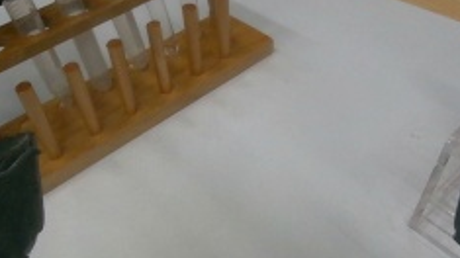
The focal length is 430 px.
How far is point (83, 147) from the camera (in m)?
0.28
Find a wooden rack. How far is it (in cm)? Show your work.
Location: (83, 129)
Edges: (78, 15), (134, 138)
Apparent size = sqrt((134 - 78)**2 + (138 - 15)**2) = 135 px
True size ~ 9.1 cm
Distance from the camera = focal length * true size / apparent size = 430 * 9.1 / 135 = 29.0 cm
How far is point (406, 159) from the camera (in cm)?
27.2
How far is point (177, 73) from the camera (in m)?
0.33
